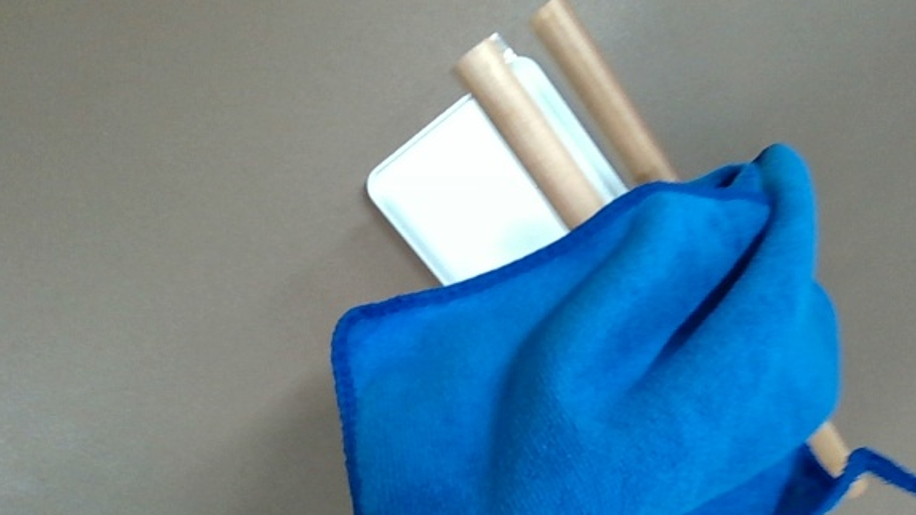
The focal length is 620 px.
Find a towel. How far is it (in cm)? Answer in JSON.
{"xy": [579, 421], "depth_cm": 13.8}
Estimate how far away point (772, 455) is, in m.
0.155
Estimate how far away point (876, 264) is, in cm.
38.2
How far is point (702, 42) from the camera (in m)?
0.336
